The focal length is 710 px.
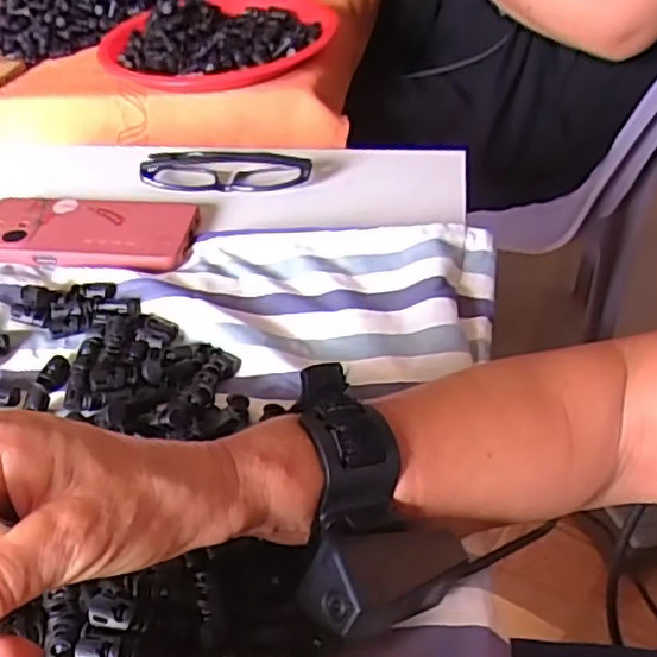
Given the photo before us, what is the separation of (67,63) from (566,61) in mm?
558

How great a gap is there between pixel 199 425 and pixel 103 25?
2.456 feet

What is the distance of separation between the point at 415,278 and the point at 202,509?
10.49 inches

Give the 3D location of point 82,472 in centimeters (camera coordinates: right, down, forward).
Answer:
(-7.8, 4.5, 21.2)

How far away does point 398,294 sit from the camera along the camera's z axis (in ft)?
1.512

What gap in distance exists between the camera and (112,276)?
0.475 metres

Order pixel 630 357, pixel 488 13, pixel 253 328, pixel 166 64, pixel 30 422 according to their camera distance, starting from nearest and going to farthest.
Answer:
1. pixel 30 422
2. pixel 630 357
3. pixel 253 328
4. pixel 166 64
5. pixel 488 13

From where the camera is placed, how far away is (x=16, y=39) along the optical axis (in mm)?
902

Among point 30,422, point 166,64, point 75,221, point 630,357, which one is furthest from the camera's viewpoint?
point 166,64

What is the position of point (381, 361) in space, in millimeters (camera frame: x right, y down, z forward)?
(28, 21, 421)

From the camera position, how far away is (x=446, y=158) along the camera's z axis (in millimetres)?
630

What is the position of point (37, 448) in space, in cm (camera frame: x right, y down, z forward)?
(-9.2, 3.7, 20.9)

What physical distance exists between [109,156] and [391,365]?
367 mm

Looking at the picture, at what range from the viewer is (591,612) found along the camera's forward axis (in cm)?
67.2

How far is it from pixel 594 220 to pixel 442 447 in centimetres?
80.4

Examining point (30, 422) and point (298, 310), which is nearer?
point (30, 422)

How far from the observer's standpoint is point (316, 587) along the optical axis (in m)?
0.251

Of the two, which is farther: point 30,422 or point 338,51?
point 338,51

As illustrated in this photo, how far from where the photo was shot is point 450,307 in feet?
1.448

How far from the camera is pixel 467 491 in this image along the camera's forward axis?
305mm

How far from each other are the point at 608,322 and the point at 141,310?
93.7 centimetres

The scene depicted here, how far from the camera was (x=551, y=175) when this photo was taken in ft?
3.109

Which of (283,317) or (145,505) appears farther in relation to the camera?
(283,317)
